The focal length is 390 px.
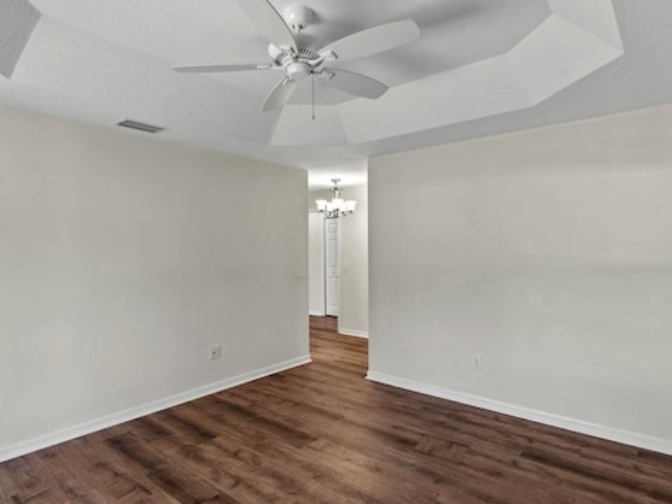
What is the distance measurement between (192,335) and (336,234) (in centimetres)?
453

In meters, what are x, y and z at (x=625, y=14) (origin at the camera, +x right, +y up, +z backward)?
(1.27, 1.04, -1.78)

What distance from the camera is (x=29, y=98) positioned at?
2.55 metres

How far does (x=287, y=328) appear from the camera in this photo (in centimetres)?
487

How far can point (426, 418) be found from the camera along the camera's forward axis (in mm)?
3487

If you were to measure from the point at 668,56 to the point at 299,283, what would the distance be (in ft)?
12.8

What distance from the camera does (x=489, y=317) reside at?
369cm

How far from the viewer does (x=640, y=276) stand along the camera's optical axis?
3.01m

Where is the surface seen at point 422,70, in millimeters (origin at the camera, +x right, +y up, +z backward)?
(600, 1275, -2776)

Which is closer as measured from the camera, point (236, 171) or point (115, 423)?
point (115, 423)

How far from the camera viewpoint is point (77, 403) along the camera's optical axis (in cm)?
305

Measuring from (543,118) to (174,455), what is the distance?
149 inches

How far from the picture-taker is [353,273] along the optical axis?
6733mm

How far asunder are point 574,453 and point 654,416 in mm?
637

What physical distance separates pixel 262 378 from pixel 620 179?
3817mm

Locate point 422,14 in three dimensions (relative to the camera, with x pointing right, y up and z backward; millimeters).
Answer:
(450, 1248, -2077)

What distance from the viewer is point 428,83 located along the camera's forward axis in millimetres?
2984

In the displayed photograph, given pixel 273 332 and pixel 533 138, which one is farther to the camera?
pixel 273 332

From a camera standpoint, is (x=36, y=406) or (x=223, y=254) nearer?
(x=36, y=406)

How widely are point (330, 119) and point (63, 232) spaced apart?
95.5 inches

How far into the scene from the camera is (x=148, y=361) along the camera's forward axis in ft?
11.6

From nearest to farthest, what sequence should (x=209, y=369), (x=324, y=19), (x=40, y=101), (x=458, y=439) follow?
(x=324, y=19) → (x=40, y=101) → (x=458, y=439) → (x=209, y=369)

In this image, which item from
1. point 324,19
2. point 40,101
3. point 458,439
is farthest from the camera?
point 458,439
